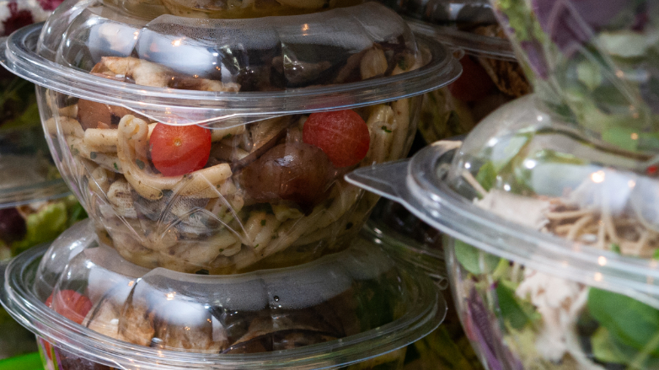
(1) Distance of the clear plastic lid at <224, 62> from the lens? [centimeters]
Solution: 59.8 cm
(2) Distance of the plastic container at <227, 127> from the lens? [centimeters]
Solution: 59.5 cm
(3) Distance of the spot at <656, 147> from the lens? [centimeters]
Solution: 49.6 cm
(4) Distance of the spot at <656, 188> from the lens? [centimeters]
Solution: 48.7 cm
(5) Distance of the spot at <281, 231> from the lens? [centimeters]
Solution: 61.3 cm
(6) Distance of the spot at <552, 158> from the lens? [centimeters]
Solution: 51.1 cm
